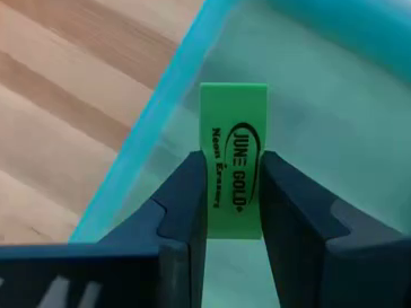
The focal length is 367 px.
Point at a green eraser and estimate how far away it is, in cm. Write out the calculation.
Location: (233, 160)
Edge pixels: (233, 84), (233, 238)
Span in pixels = 238 - 84 = 154 px
Real span ~ 4.3 cm
Distance from the camera = focal length * real span / span in pixels = 367 * 4.3 / 154 = 10.2 cm
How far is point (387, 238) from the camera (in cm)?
6.0
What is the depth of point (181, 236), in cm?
6.0
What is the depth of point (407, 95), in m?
0.23
